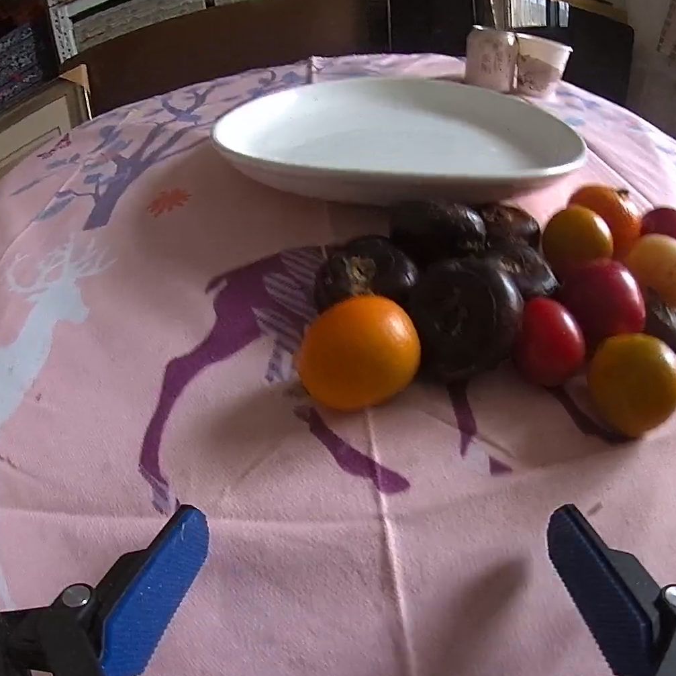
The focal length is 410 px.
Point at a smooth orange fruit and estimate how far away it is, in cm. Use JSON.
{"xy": [356, 357], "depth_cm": 12.2}
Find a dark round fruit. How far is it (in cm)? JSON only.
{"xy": [465, 305], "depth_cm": 13.5}
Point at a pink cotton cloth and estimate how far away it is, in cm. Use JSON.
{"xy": [375, 651], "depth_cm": 9.6}
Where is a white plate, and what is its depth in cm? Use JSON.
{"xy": [372, 139], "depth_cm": 26.9}
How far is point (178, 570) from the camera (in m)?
0.089
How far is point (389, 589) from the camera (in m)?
0.107
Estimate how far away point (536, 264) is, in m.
0.161
